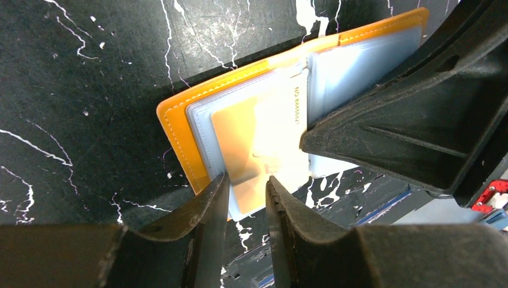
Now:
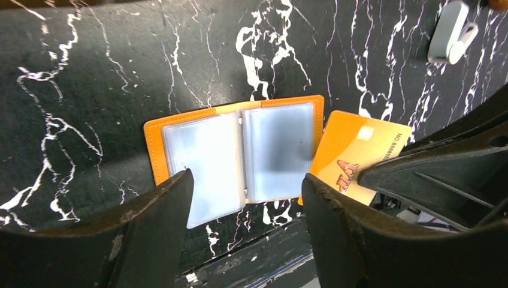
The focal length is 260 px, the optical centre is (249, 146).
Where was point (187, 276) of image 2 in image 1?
hidden
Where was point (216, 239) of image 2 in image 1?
[249, 234]
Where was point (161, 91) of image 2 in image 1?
[151, 51]
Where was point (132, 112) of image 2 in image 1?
[106, 93]
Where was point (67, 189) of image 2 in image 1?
[31, 217]
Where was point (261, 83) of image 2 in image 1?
[318, 21]
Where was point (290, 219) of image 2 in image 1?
[337, 199]
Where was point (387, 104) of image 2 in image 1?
hidden
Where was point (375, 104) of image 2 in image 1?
hidden
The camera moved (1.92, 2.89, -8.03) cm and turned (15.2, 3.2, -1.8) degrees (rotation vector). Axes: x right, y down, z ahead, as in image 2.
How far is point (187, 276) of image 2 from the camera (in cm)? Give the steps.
Same point in image 1: hidden, so can't triangulate
Depth by eye ≈ 26.5 cm
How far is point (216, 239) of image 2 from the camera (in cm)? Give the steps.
Same point in image 1: (249, 234)
Lens distortion: small
Without the rotation = (249, 234) rotated by (-15.2, -3.2, 1.8) degrees = (229, 321)
Shift in y = 321 - 239 = 82 px
Pixels from centre = 321 - 146 = 175 px
Depth = (focal length · move down - pixels from centre · move ahead) / shift = (260 · 2.89 - 175 · (-8.03)) / 82 = (751.4 - (-1405.25)) / 82 = 2156.65 / 82 = 26.3 cm
